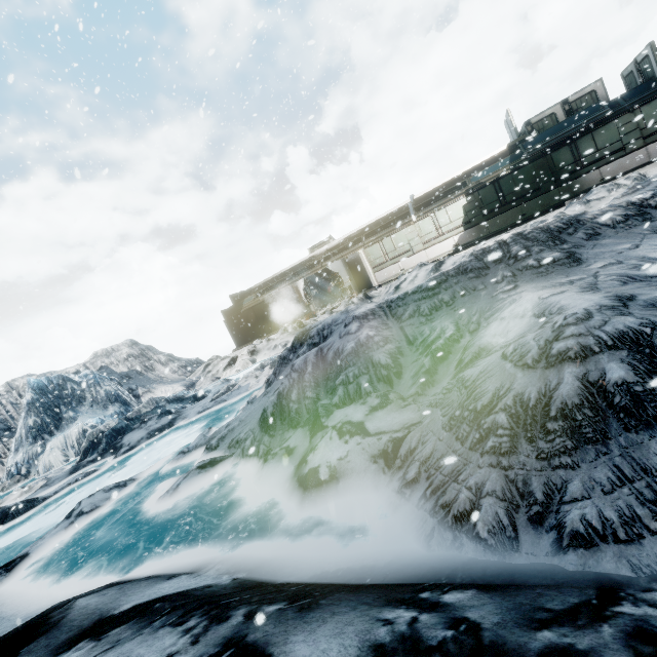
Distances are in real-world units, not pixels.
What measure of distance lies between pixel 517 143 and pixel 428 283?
1910 cm

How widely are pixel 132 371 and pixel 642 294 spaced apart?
28.8 metres

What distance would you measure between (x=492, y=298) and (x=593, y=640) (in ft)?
14.5

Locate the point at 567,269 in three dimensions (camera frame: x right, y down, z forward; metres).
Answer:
(3.44, -0.85, 4.73)

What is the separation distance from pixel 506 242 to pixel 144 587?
6.77 m

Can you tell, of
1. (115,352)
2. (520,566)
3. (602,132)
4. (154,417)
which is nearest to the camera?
(520,566)

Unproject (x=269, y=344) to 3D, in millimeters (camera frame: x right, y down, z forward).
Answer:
(-3900, 1051, 21703)

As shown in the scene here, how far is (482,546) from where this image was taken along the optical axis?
2.23 m

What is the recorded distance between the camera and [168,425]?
11.8 metres

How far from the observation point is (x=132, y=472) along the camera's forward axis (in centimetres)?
945

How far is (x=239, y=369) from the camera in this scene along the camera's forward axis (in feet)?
66.2

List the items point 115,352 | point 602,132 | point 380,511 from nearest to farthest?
point 380,511
point 602,132
point 115,352

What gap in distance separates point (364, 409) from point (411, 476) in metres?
1.36

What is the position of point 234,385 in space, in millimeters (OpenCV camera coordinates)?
(-3822, 2318, 13367)

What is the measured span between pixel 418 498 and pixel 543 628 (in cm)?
169

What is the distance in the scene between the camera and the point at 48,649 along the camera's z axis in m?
2.28

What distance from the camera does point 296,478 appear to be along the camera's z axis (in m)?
4.14

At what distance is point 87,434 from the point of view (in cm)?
1309

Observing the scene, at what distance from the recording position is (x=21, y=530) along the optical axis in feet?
28.5

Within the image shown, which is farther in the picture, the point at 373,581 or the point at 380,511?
the point at 380,511

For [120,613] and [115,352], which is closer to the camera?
[120,613]

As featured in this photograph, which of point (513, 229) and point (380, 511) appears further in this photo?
point (513, 229)

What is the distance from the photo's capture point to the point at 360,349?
18.1 ft
